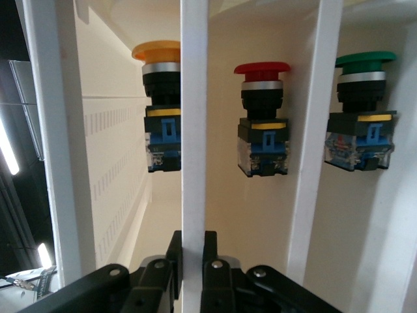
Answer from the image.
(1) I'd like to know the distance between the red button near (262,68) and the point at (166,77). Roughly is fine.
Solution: 6 cm.
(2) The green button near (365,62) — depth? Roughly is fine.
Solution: 16 cm.
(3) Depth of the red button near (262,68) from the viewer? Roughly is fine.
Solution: 16 cm.
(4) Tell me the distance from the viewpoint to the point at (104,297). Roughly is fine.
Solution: 10 cm.
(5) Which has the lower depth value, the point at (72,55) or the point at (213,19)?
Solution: The point at (72,55).
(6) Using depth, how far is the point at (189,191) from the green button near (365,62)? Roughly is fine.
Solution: 14 cm.
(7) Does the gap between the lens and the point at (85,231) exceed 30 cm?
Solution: No.
